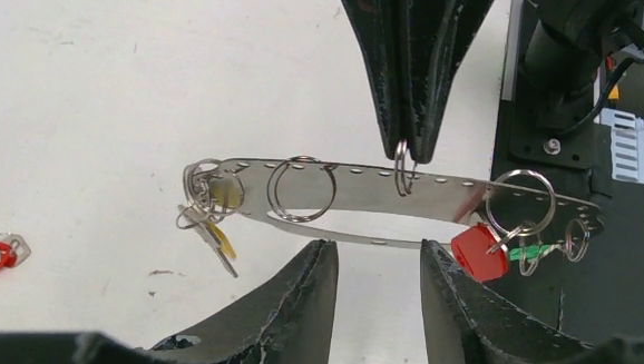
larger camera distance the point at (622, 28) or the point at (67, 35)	The point at (67, 35)
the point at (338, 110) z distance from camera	425 mm
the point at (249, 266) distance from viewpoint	369 mm
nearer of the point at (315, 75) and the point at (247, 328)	The point at (247, 328)
